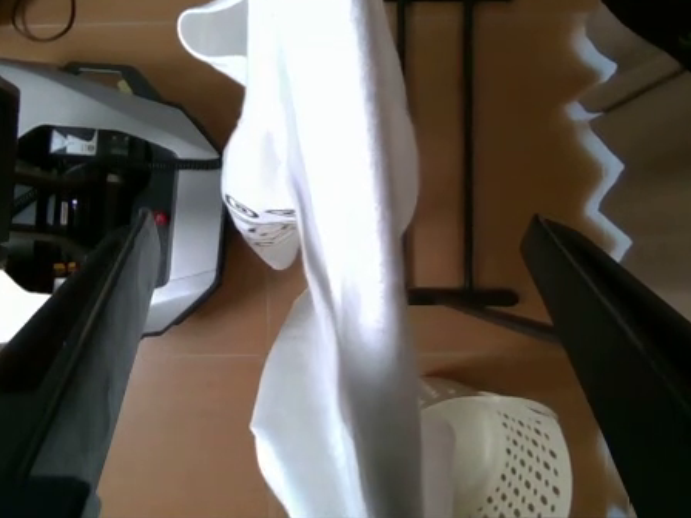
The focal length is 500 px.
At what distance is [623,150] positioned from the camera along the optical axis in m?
1.16

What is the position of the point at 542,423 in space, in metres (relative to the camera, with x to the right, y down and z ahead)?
(0.384, 0.323, 1.014)

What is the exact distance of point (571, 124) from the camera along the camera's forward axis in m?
1.15

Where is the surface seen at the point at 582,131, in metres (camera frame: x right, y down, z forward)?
(0.528, -0.286, 1.157)

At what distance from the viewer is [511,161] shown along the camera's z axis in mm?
1148

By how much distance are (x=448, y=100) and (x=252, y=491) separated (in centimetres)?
97.7

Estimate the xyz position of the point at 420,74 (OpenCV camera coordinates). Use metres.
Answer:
(0.168, -0.418, 1.142)

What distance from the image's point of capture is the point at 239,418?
1.09 metres

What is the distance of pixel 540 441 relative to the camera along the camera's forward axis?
99.2cm

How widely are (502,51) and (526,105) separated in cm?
13.3

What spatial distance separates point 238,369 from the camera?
108.4 centimetres

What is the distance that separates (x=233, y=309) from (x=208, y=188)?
0.952ft

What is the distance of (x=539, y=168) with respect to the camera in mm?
1151

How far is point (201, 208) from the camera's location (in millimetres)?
920

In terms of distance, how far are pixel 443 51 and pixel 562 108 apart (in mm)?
294

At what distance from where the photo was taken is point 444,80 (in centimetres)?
114.3

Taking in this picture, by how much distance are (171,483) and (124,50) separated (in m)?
0.98

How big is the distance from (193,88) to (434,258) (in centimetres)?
66.5
